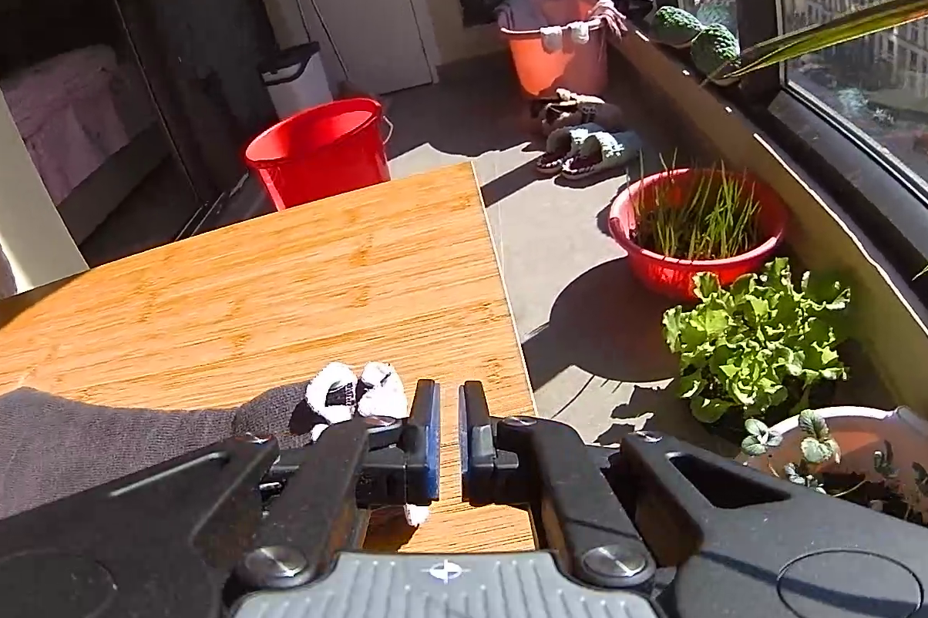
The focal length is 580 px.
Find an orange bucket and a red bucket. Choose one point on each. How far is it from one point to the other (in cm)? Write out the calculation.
Orange bucket: pixel (559, 58), depth ≈ 182.9 cm
Red bucket: pixel (321, 154), depth ≈ 122.8 cm
Offset across the image ≈ 79.0 cm
Depth offset = 182.9 − 122.8 = 60.1 cm
Total distance = √(offset across the image² + depth offset²) = √(79.0² + 60.1²) = 99.3 cm
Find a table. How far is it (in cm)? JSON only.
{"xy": [287, 273], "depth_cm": 38.2}
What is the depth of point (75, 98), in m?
1.779
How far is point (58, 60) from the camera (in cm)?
168.0
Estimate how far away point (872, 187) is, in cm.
73.1
